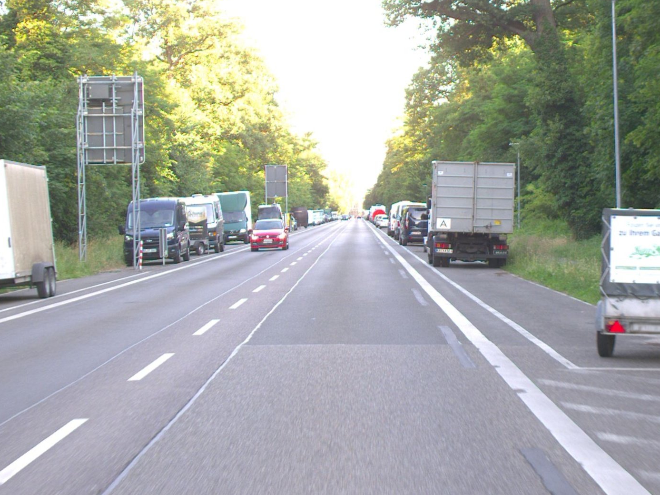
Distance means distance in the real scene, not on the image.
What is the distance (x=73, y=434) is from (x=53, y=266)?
22.4 metres

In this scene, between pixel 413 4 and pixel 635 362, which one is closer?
pixel 635 362

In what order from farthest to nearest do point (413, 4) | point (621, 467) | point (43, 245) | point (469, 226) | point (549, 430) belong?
point (413, 4)
point (469, 226)
point (43, 245)
point (549, 430)
point (621, 467)

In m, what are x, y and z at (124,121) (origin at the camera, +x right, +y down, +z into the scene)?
(-6.88, -4.17, 54.65)

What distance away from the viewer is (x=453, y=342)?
19955mm

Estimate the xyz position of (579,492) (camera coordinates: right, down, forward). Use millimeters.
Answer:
(1430, 1394, 9314)

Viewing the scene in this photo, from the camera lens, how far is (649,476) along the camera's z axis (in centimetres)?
993

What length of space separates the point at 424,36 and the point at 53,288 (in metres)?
39.2

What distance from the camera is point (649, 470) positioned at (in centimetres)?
1015

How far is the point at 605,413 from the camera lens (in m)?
13.2

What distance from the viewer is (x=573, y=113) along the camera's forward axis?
69427 mm

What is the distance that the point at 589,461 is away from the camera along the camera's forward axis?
34.4 feet

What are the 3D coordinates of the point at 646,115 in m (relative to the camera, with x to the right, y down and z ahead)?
(10.29, -4.25, 52.74)

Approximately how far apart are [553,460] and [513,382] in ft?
15.9

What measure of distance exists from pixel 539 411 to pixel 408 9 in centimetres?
5640

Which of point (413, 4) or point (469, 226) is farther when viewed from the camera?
point (413, 4)

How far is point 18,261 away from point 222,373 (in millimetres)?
16948

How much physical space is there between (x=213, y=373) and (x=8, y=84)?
4305 cm

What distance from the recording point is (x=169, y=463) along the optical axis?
10438 millimetres

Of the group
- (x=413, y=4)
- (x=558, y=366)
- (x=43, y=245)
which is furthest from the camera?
(x=413, y=4)

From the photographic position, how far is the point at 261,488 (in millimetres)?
9568

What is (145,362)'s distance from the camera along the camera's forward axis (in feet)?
57.4

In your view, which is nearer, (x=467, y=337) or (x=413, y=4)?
(x=467, y=337)
